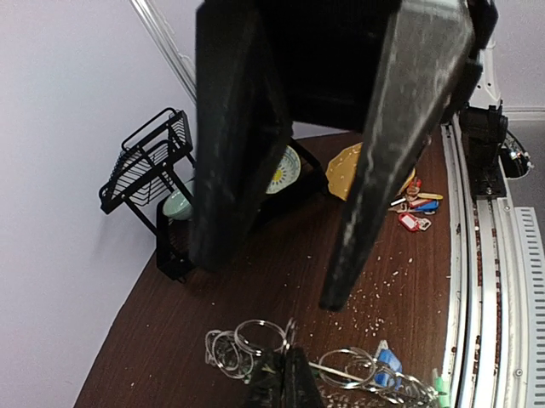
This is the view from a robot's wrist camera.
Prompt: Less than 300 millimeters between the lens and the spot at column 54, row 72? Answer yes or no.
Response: no

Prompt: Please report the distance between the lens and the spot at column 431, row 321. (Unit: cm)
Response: 34.3 centimeters

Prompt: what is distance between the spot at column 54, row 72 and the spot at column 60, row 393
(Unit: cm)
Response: 75.7 centimeters

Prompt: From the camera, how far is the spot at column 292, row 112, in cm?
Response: 11.3 centimeters

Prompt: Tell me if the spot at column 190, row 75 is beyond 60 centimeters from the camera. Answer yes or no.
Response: yes

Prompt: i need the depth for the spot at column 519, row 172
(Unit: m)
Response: 0.417 meters

